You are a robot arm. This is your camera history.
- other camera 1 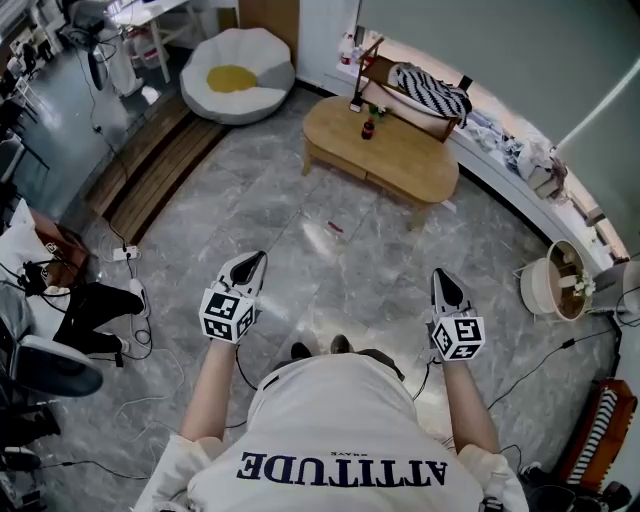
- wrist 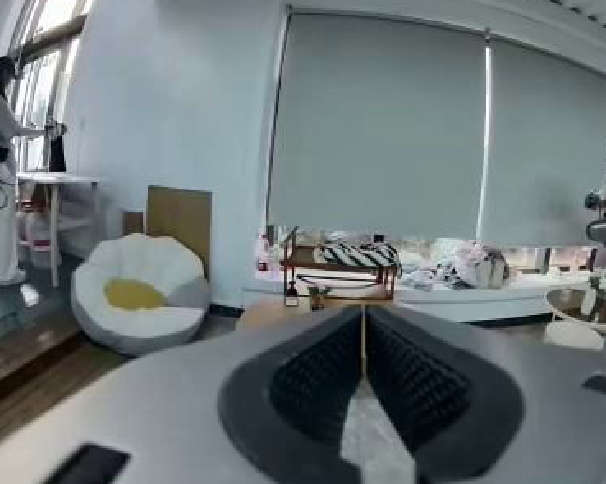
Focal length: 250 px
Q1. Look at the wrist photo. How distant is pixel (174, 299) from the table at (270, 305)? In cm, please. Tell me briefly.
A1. A straight line from the table at (270, 305) to pixel (174, 299) would be 74 cm long.

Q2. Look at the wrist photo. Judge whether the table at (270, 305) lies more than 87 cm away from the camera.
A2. Yes.

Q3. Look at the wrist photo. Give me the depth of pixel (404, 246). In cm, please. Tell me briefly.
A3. Pixel (404, 246) sits 215 cm from the camera.

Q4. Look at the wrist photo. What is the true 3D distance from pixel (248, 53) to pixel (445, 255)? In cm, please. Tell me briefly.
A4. Taking depth into account, pixel (248, 53) and pixel (445, 255) are 229 cm apart.

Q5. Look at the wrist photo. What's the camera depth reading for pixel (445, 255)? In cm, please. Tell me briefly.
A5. Along the camera's viewing axis, pixel (445, 255) is 192 cm out.

